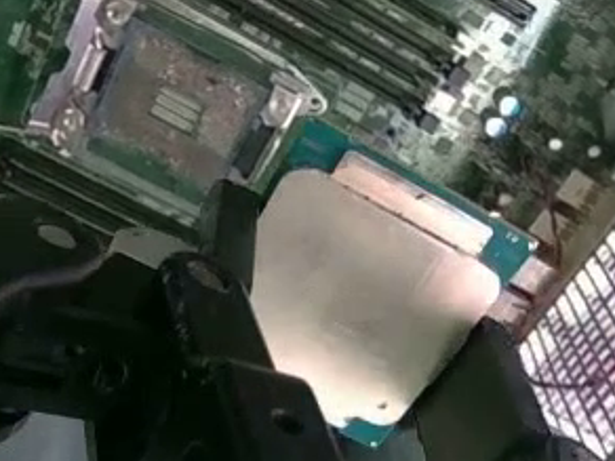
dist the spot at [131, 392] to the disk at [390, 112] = no disk in view
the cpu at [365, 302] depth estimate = 146mm
